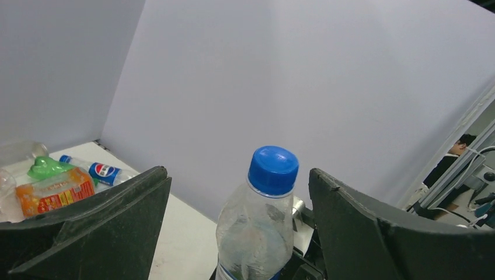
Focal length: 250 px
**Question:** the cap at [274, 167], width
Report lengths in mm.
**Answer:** 29

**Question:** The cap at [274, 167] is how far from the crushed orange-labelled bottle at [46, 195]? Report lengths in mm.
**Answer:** 614

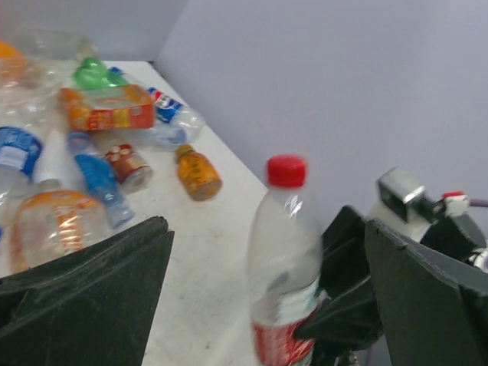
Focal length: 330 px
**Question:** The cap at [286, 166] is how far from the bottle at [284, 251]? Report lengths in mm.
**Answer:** 68

